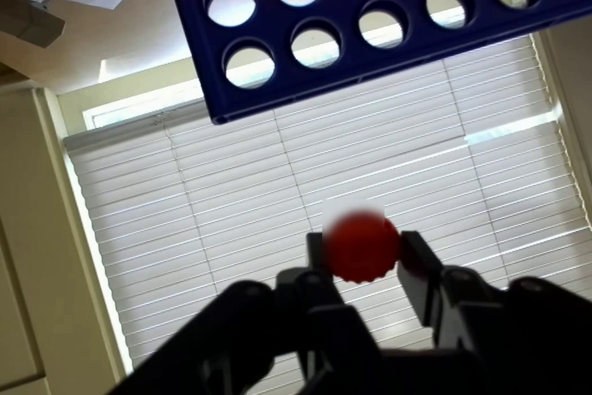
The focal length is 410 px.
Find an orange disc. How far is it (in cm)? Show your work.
Pixel: (362, 242)
Edge pixels: (325, 251), (399, 242)
Size in the image = sqrt((399 - 325)**2 + (251 - 242)**2) = 75 px
True size ~ 2.9 cm
Distance from the camera = focal length * true size / size in the image = 410 * 2.9 / 75 = 15.9 cm
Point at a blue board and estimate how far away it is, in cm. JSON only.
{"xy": [497, 23], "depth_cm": 20.3}
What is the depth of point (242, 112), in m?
0.202
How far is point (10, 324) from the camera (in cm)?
69.6
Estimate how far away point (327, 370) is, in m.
0.087
